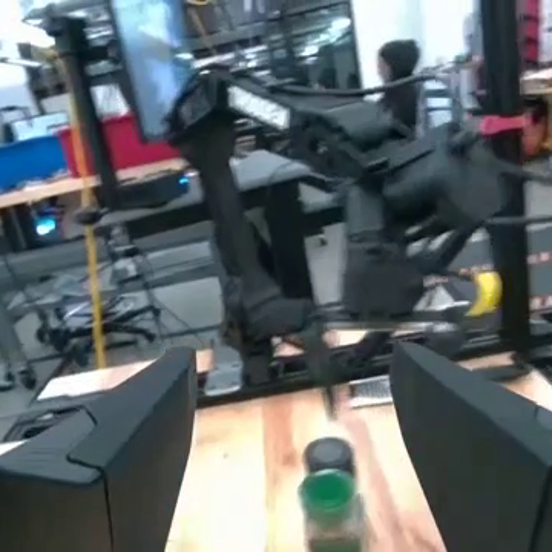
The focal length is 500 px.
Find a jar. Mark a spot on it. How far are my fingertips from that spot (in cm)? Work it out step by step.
Where the fingertips would meet: at (301, 367), depth: about 11.0 cm
Jar: at (331, 500), depth: about 36.0 cm
Ahead = object depth - fingertip depth = 36.0 - 11.0 = 25.0 cm
Right of the fingertips: about 4.6 cm
Down from the fingertips: about 14.1 cm
Distance = sqrt(ahead^2 + right^2 + down^2) = sqrt(25.0^2 + 4.6^2 + 14.1^2) = 29.1 cm
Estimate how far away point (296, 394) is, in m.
0.710
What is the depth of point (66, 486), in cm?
4.8
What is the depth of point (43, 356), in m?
3.016
